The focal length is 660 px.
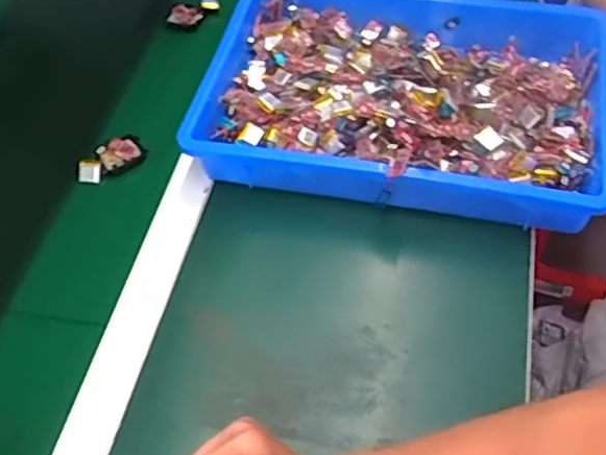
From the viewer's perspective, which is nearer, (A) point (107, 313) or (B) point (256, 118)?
(A) point (107, 313)

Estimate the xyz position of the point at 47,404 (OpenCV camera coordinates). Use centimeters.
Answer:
(-19.8, 13.7, 52.3)

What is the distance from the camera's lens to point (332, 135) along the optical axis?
1.922ft

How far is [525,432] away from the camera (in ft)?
1.41

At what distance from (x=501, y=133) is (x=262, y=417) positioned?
1.050ft

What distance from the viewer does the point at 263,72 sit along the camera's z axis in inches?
26.28

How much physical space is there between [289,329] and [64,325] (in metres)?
0.19

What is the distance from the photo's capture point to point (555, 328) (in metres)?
1.04

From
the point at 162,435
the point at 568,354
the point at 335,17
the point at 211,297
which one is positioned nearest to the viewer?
the point at 162,435

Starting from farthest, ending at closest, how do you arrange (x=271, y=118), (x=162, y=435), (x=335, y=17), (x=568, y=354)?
(x=568, y=354) → (x=335, y=17) → (x=271, y=118) → (x=162, y=435)

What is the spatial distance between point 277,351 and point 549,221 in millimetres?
255

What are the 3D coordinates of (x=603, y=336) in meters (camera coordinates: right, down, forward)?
(0.400, 0.145, 0.873)

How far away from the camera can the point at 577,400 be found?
0.44 meters

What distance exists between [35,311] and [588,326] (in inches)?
28.83

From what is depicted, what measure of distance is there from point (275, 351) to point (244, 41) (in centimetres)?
33.4

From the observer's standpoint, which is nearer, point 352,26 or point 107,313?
point 107,313

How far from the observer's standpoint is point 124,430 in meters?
0.50

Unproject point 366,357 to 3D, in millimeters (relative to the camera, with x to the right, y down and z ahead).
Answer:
(50, 101, 517)

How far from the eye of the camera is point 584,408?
1.436 ft

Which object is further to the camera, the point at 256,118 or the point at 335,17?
the point at 335,17

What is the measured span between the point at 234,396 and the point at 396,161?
22.6 cm

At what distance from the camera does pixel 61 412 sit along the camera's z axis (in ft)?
1.70

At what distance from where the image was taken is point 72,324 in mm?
561
